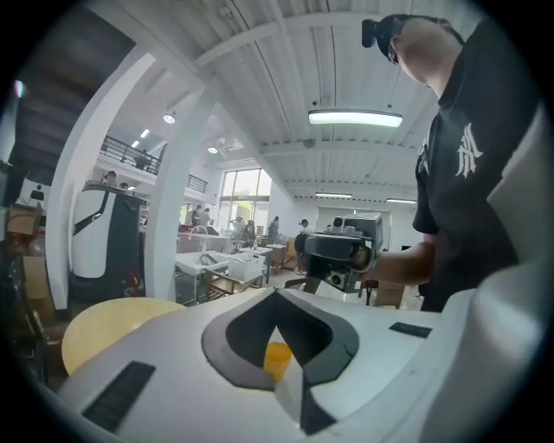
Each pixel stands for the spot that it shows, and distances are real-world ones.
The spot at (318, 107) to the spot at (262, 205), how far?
3.781 m.
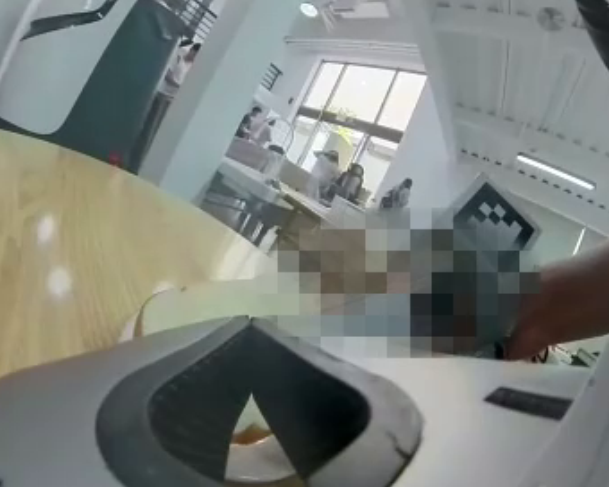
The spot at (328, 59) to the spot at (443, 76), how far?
4.763 m.
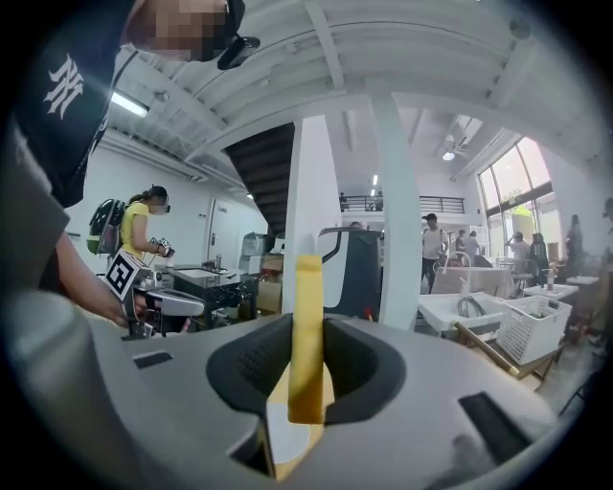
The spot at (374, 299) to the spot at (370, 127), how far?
5.247 m.
